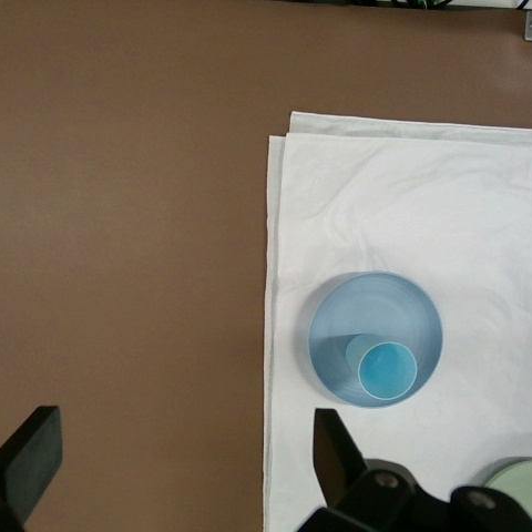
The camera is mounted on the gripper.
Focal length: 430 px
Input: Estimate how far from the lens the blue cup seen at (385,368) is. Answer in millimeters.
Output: 589 mm.
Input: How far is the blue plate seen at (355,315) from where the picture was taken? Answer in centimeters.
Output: 62.6 cm.
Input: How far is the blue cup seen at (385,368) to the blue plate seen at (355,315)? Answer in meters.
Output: 0.084 m.
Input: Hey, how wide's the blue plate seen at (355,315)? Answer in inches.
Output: 7.7 in.
